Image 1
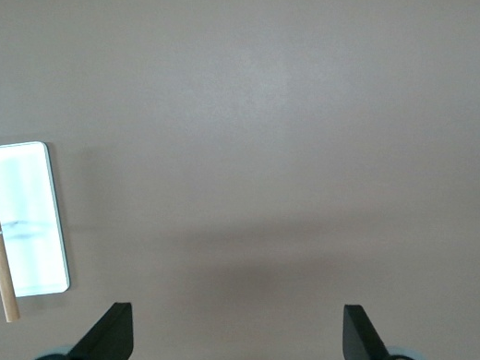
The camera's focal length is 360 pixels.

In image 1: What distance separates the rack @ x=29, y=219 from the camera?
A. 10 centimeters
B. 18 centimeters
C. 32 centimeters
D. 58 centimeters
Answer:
D
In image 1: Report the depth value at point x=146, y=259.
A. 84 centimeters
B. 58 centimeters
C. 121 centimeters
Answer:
B
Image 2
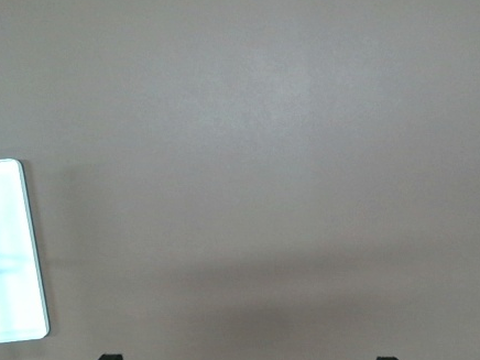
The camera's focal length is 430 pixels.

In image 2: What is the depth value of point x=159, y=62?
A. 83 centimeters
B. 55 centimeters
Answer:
B
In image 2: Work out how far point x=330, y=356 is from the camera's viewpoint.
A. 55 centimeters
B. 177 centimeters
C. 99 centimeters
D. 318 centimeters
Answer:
A
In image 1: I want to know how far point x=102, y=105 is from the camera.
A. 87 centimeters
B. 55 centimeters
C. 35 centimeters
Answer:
B
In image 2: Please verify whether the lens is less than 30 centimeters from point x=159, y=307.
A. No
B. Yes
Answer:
A
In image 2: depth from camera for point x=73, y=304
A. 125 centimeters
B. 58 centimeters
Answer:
B
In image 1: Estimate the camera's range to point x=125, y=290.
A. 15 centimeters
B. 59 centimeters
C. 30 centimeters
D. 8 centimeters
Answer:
B
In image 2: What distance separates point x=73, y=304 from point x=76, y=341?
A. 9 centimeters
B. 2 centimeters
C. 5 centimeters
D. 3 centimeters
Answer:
C
